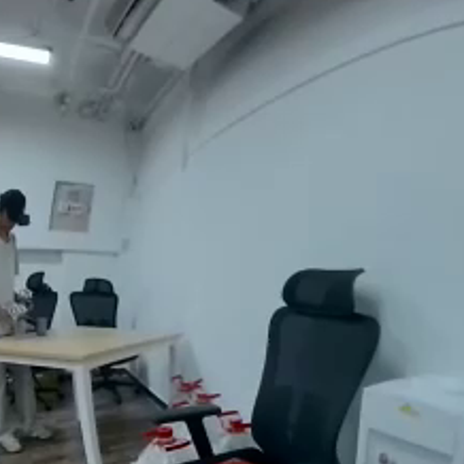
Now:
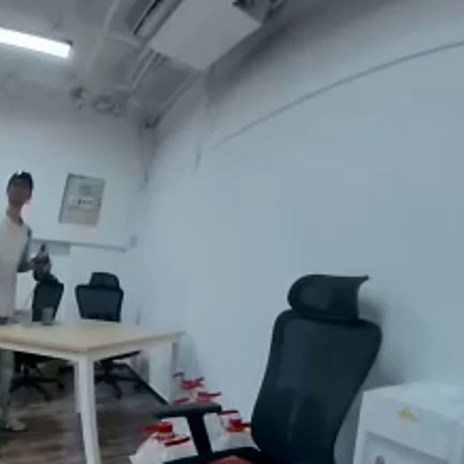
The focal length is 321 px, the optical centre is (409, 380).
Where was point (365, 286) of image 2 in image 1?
[360, 279]
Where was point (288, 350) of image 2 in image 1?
[285, 347]
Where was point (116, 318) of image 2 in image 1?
[111, 323]
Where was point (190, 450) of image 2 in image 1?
[191, 454]
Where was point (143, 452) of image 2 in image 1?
[144, 458]
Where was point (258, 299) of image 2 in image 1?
[252, 297]
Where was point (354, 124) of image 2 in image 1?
[342, 114]
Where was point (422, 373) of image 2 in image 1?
[422, 366]
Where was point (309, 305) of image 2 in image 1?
[304, 301]
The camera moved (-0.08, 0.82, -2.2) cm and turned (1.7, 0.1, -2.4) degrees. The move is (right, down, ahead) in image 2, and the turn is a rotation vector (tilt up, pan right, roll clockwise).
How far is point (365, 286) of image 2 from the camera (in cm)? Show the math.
In image 1: (360, 279)
Lens distortion: small
With the camera's turn undone = (360, 279) rotated by (-1.7, -0.1, 2.4) degrees = (364, 287)
Parallax in x = 364 - 365 = -1 px, too small to triangulate
Depth ≈ 118.8 cm
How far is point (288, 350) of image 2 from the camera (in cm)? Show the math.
In image 1: (285, 347)
Lens distortion: small
With the camera's turn undone = (285, 347) rotated by (-1.7, -0.1, 2.4) degrees = (286, 351)
Parallax in x = 286 - 288 = -2 px, too small to triangulate
Depth ≈ 113.6 cm
